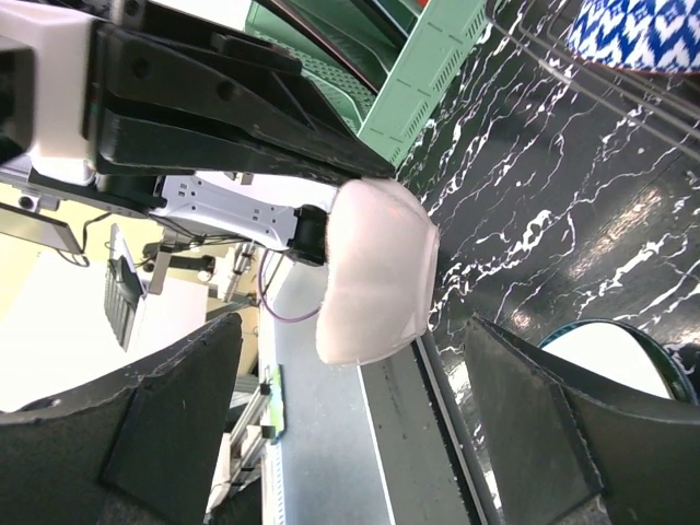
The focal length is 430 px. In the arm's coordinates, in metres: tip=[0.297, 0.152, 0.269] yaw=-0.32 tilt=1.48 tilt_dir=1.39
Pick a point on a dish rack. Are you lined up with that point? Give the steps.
Dish rack: at (662, 104)
Spot straight below the gripper: right of the image
Offset right in the image ≈ 0.054 m (measured in the arm's xy plane; from this camera angle, the point appears left of the landing spot)
Offset up in the image ≈ 0.222 m
Image right, in the arm's axes = (cos(yaw), sin(yaw)) = (cos(-0.32), sin(-0.32)) = (0.949, -0.315)
Image up, in the arm's axes = (-sin(yaw), cos(yaw)) = (0.315, 0.949)
Move = offset right × image right + offset up × image up = 0.054 × (0.949, -0.315) + 0.222 × (0.315, 0.949) = (0.121, 0.194) m
New position = tip + move = (0.297, 0.152) + (0.121, 0.194) = (0.418, 0.346) m
Distance to move = √(0.121² + 0.194²) = 0.229 m
Lined up (within 0.02 m)? 0.229 ≥ 0.02, so no
